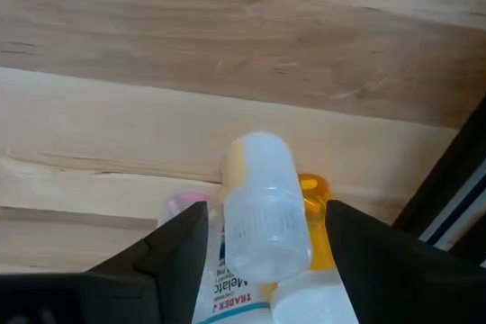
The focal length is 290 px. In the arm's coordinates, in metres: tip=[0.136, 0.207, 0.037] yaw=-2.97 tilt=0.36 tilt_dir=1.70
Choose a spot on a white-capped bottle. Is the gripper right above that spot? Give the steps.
White-capped bottle: pixel (260, 216)
Spot straight below the gripper: (273, 210)
Gap right in the picture ≈ -0.005 m
Gap up in the picture ≈ 0.001 m
Picture right, in the arm's axes = (cos(yaw), sin(yaw)) = (cos(-2.97), sin(-2.97)) = (-0.985, -0.171)
Picture up, in the arm's axes = (-sin(yaw), cos(yaw)) = (0.171, -0.985)
Move = gap right × picture right + gap up × picture up = -0.005 × (-0.985, -0.171) + 0.001 × (0.171, -0.985) = (0.005, 0.000) m
Goal = tip + move = (0.136, 0.207) + (0.005, 0.000) = (0.141, 0.207) m
Distance to move = √(0.005² + 0.000²) = 0.005 m
Lined up (within 0.02 m)? 0.005 < 0.02, so yes
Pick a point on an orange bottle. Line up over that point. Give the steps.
Orange bottle: pixel (316, 191)
Spot straight below the gripper: (273, 210)
Gap right in the picture ≈ 0.027 m
Gap up in the picture ≈ -0.027 m, after correcting for the viewing angle (in raw pixels, the point is above the landing spot)
Picture right, in the arm's axes = (cos(yaw), sin(yaw)) = (cos(-2.97), sin(-2.97)) = (-0.985, -0.171)
Picture up, in the arm's axes = (-sin(yaw), cos(yaw)) = (0.171, -0.985)
Move = gap right × picture right + gap up × picture up = 0.027 × (-0.985, -0.171) + (-0.027) × (0.171, -0.985) = (-0.031, 0.022) m
Goal = tip + move = (0.136, 0.207) + (-0.031, 0.022) = (0.105, 0.229) m
Distance to move = √((-0.031)² + 0.022²) = 0.038 m
Lined up before the move (within 0.02 m)? 0.038 ≥ 0.02, so no
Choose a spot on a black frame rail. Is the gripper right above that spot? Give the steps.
Black frame rail: pixel (481, 171)
Spot straight below the gripper: (273, 210)
Gap right in the picture ≈ 0.099 m
Gap up in the picture ≈ -0.007 m, after correcting for the viewing angle (in raw pixels, the point is above the landing spot)
Picture right, in the arm's axes = (cos(yaw), sin(yaw)) = (cos(-2.97), sin(-2.97)) = (-0.985, -0.171)
Picture up, in the arm's axes = (-sin(yaw), cos(yaw)) = (0.171, -0.985)
Move = gap right × picture right + gap up × picture up = 0.099 × (-0.985, -0.171) + (-0.007) × (0.171, -0.985) = (-0.099, -0.010) m
Goal = tip + move = (0.136, 0.207) + (-0.099, -0.010) = (0.037, 0.197) m
Distance to move = √((-0.099)² + (-0.010)²) = 0.100 m
Lined up (within 0.02 m)? 0.100 ≥ 0.02, so no
